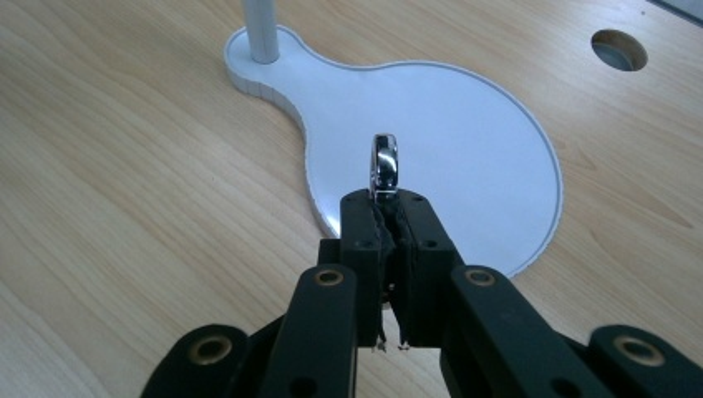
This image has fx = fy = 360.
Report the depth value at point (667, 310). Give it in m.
I'd estimate 0.221 m.
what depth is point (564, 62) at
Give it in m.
It's roughly 0.301 m from the lens.
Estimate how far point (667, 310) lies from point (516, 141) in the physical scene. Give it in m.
Roughly 0.138 m.
